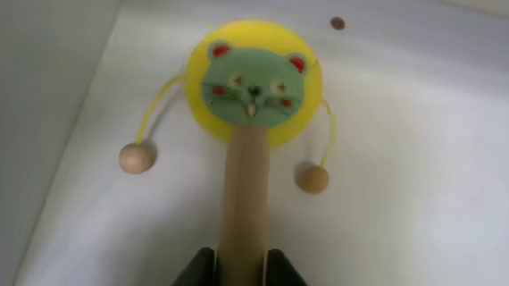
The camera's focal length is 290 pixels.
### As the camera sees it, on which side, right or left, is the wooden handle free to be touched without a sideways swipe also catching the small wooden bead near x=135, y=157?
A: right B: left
A

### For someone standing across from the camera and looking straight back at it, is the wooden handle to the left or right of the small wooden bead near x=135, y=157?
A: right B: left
B

